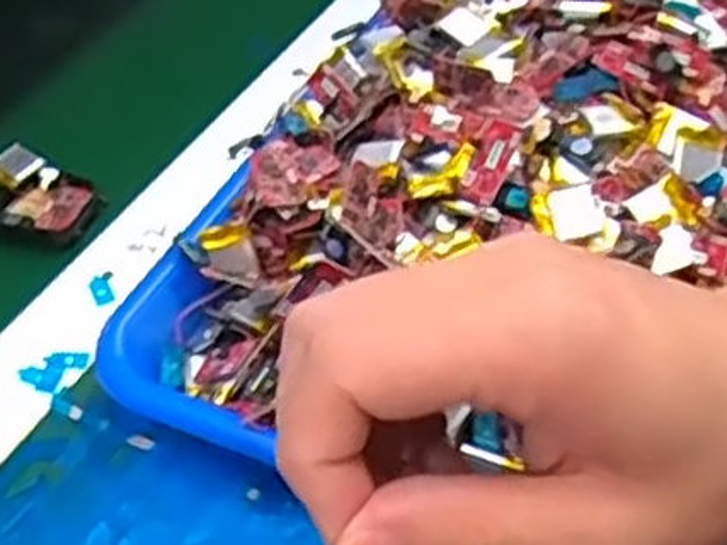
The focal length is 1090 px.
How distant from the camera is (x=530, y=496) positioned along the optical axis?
0.221 m

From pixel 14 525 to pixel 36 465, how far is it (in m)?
0.024

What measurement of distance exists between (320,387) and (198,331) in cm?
20.0

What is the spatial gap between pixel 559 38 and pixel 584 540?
264 millimetres

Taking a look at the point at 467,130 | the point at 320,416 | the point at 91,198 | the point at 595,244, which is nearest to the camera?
the point at 320,416

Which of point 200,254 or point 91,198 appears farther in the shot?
point 91,198

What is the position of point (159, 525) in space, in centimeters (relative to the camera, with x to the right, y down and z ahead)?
(-6.9, 8.5, 37.0)

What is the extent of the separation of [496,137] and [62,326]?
0.607 ft

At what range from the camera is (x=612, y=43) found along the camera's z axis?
0.421 meters

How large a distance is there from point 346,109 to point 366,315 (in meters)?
0.247

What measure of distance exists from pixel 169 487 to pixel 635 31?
24.8cm

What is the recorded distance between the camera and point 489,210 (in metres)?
0.382

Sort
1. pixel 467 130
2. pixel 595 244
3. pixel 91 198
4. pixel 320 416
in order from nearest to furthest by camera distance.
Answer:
pixel 320 416 < pixel 595 244 < pixel 467 130 < pixel 91 198

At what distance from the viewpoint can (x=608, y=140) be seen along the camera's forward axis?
0.397 meters

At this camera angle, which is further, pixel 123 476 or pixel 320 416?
pixel 123 476

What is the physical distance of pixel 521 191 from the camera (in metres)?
0.389

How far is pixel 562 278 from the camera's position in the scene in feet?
0.695

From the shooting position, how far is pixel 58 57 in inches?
56.26

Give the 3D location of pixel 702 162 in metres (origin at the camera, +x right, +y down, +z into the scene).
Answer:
(0.127, -0.041, 0.403)

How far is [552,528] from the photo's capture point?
0.220 m

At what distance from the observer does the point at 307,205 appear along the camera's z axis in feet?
1.304

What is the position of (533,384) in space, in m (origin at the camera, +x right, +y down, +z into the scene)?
(0.032, 0.021, 0.205)

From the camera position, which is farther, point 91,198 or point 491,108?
point 91,198
